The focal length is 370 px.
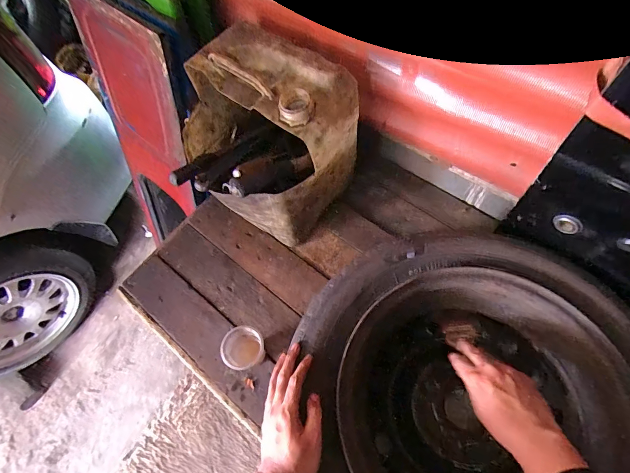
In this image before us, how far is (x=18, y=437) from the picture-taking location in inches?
52.44

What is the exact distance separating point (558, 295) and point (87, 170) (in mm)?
1375

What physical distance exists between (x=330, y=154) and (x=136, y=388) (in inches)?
48.28

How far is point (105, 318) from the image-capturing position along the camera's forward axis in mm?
1487

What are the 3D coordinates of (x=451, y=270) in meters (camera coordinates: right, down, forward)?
(0.213, 0.053, 0.574)

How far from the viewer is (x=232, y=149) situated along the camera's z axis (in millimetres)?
725

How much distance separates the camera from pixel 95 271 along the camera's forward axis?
1.485 m

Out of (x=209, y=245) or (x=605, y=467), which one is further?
(x=209, y=245)

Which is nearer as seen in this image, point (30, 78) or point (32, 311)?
point (30, 78)

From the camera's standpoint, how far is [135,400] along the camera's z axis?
131.5 cm

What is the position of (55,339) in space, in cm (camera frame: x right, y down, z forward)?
(-104.6, 41.5, 147.5)

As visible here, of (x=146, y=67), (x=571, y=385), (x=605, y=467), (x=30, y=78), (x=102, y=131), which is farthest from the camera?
(x=102, y=131)

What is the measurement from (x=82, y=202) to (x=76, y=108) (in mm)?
343

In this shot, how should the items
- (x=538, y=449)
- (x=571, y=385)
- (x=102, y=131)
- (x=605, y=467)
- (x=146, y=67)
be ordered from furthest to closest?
(x=102, y=131) > (x=146, y=67) > (x=571, y=385) > (x=605, y=467) > (x=538, y=449)

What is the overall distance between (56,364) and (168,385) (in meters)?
0.524

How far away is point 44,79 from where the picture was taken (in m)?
1.032

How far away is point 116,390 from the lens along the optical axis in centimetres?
137.8

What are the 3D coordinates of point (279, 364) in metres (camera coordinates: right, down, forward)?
(-0.051, 0.183, 0.521)

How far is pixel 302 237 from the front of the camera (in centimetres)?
76.9

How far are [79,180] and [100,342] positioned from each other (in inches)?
25.74

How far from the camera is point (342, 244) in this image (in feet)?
2.612

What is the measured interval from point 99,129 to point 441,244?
1189mm

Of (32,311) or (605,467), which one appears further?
(32,311)
